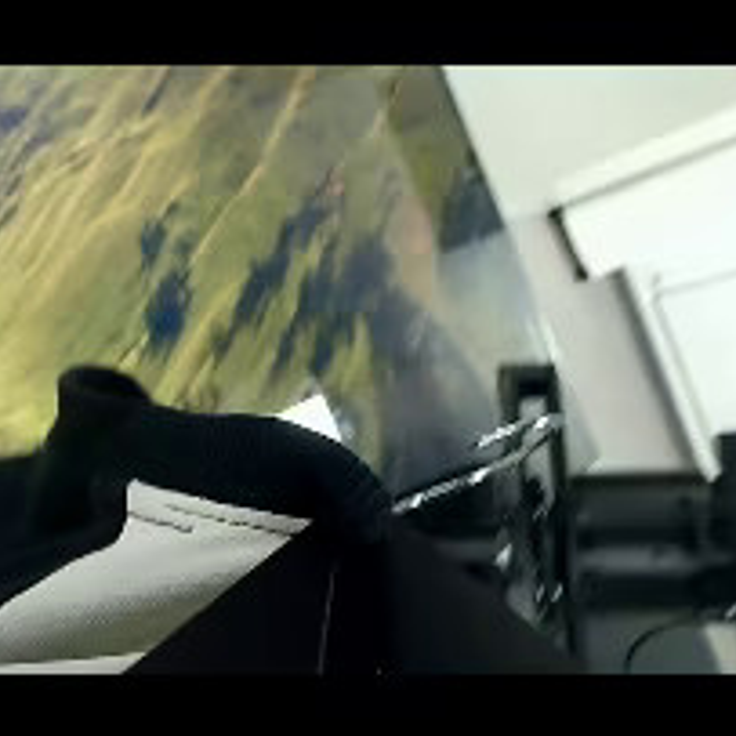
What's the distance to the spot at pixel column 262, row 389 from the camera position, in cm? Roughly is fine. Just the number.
70
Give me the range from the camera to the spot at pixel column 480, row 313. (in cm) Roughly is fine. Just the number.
98
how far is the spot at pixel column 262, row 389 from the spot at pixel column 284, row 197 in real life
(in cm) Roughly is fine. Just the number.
19
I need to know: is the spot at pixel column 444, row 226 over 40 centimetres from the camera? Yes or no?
yes
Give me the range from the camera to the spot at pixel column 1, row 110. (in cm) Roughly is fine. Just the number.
58
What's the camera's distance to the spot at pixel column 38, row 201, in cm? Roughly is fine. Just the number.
59
